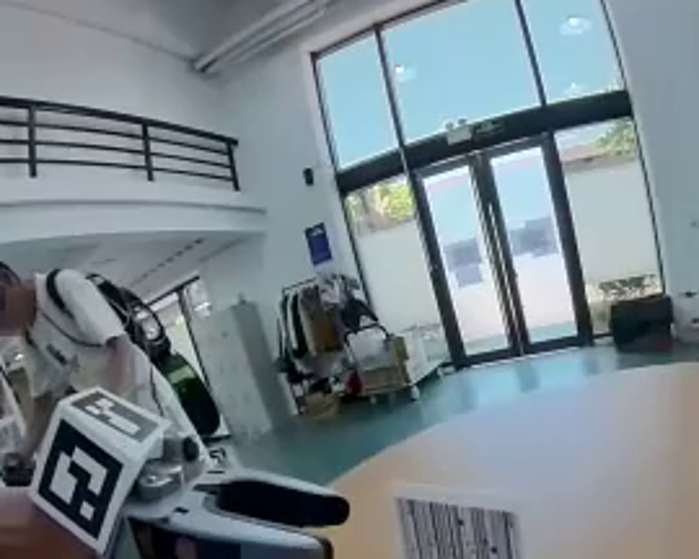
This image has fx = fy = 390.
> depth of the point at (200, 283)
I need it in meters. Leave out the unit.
6.127
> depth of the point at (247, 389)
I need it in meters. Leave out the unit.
5.086
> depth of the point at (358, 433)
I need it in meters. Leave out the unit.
3.349
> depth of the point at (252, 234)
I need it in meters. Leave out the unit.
5.270
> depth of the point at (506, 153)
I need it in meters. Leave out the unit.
3.989
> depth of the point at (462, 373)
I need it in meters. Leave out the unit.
4.071
